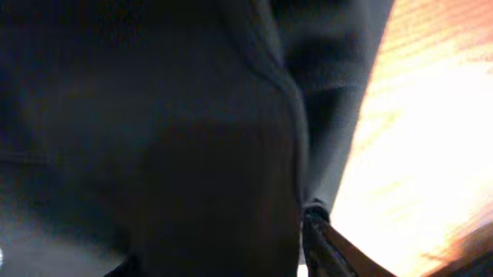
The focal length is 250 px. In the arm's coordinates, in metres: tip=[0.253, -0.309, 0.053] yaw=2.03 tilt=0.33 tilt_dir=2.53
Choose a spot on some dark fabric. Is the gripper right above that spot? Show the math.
Dark fabric: pixel (182, 101)
Where the gripper would land: (224, 180)
Error right in the image ≈ -0.019 m
Error up in the image ≈ 0.041 m
Image right, in the arm's axes = (cos(yaw), sin(yaw)) = (cos(2.03), sin(2.03)) = (-0.443, 0.896)
Image up, in the arm's axes = (-sin(yaw), cos(yaw)) = (-0.896, -0.443)
Move = error right × image right + error up × image up = -0.019 × (-0.443, 0.896) + 0.041 × (-0.896, -0.443) = (-0.028, -0.035) m
Goal = tip + move = (0.253, -0.309) + (-0.028, -0.035) = (0.225, -0.344) m
Length of the move = √((-0.028)² + (-0.035)²) = 0.045 m
Lined up (within 0.02 m)? 0.045 ≥ 0.02, so no
